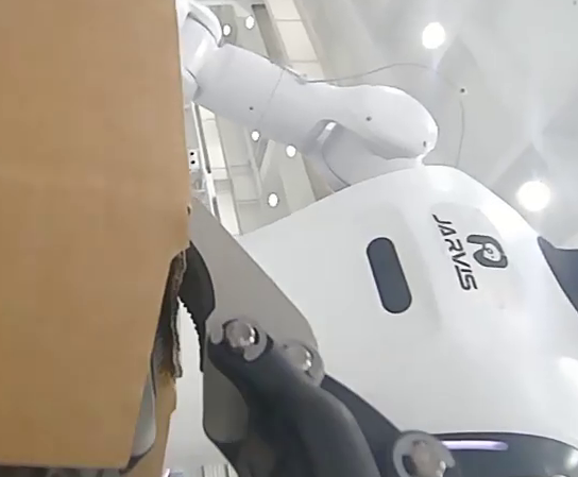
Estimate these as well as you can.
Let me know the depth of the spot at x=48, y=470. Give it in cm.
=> About 6.1 cm
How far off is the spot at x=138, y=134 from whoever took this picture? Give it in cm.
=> About 7.4 cm
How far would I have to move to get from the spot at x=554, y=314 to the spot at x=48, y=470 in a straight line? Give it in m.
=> About 0.463 m
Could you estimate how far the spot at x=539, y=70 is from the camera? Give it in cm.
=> About 490.6 cm
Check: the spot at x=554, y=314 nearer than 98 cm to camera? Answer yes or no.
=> Yes
